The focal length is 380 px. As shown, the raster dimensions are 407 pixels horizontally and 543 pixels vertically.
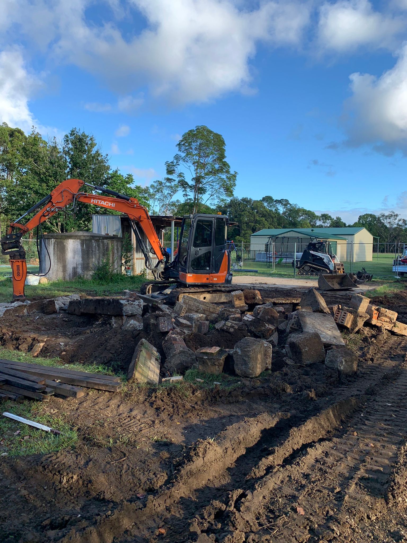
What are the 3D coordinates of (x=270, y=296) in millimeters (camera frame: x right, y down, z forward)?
(2510, 916, 14273)

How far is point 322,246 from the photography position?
2472 cm

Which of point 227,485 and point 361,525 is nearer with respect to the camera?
point 361,525

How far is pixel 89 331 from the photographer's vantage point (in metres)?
7.95

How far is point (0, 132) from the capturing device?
110 feet

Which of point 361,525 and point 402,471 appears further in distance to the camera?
point 402,471

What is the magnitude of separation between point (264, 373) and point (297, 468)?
261 centimetres

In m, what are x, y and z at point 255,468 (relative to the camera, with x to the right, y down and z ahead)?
(0.44, 1.70, 3.29)

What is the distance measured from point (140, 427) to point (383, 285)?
16907mm

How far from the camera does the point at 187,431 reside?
4.12 m

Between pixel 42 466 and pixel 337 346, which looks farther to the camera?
pixel 337 346

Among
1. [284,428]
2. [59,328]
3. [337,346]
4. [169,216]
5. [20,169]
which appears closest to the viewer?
[284,428]

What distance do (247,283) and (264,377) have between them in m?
14.0

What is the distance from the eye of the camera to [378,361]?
22.5 ft

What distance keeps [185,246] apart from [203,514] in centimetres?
1016

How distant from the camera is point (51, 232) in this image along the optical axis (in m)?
23.9

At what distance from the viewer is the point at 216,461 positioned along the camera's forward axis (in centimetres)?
343

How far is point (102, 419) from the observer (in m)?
4.34

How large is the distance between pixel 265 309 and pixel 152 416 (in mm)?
4053

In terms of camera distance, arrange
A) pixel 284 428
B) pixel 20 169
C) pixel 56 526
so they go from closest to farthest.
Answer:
pixel 56 526 → pixel 284 428 → pixel 20 169

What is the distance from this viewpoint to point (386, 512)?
9.13ft

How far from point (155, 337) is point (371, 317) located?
4875 millimetres

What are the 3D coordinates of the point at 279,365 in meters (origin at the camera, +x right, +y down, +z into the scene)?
(1.25, 1.53, 6.25)
